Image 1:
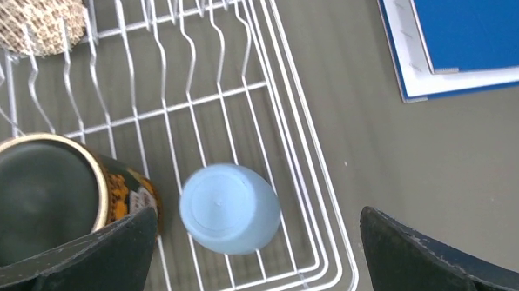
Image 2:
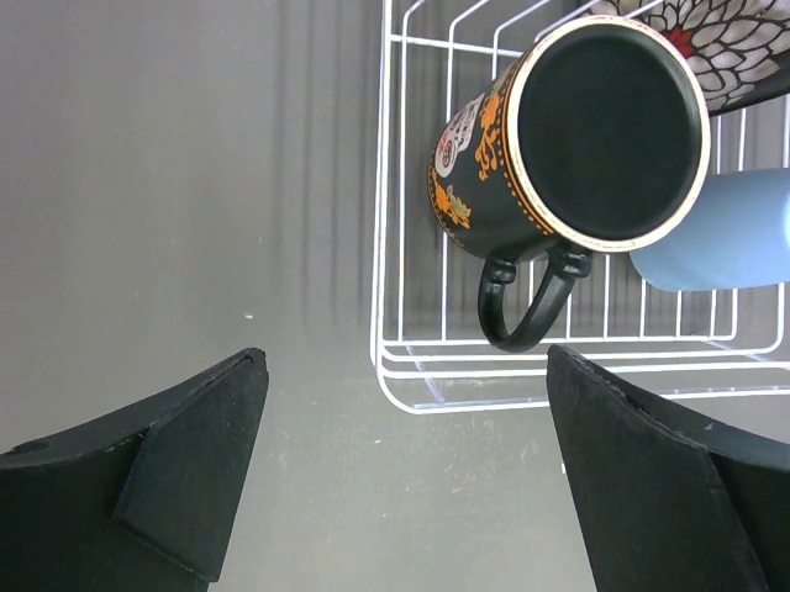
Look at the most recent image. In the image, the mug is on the right.
